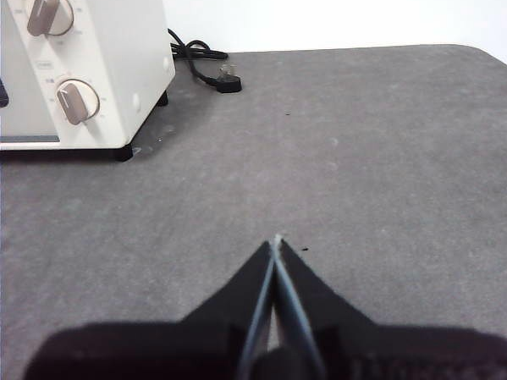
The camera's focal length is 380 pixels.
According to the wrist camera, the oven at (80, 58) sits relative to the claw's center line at 0.048 meters up.
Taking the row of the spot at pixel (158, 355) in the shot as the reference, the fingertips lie above it.
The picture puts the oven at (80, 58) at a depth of 0.322 meters.
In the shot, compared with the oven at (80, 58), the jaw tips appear lower.
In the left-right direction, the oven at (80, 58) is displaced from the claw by 0.164 meters to the left.
